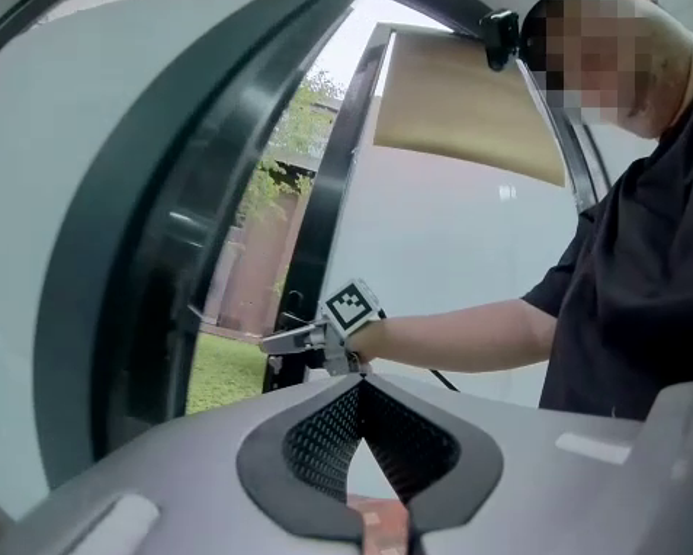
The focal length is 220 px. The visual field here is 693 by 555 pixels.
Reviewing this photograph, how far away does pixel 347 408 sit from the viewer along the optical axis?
0.093m

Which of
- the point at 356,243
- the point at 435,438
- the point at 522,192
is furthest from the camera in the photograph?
the point at 356,243

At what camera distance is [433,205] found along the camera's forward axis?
3.113 ft

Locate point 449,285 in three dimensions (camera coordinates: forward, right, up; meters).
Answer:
(0.829, 0.415, -0.033)

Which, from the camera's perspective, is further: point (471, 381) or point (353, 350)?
point (471, 381)

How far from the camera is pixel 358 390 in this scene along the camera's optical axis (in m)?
0.099

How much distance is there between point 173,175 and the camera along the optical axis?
0.115 m

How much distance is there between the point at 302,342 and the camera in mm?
329

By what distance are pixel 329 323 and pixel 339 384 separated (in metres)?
0.223

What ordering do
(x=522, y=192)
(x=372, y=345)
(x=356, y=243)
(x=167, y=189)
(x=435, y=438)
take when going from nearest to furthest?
(x=435, y=438), (x=167, y=189), (x=372, y=345), (x=522, y=192), (x=356, y=243)

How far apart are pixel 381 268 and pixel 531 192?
707 millimetres

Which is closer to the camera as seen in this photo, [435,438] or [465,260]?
[435,438]

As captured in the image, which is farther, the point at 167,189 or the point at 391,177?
the point at 391,177

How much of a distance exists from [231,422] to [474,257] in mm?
876

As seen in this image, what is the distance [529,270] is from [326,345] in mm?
669

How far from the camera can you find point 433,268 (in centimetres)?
90.9

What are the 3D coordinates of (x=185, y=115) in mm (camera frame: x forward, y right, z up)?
(114, -115, 113)

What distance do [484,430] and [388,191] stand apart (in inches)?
44.10

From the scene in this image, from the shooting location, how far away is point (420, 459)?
2.53 inches

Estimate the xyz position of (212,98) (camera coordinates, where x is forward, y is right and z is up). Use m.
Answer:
(0.125, -0.104, 0.136)

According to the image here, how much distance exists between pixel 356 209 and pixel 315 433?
3.441 ft

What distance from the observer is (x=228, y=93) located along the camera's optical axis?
13.4 cm

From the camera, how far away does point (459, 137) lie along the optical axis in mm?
882
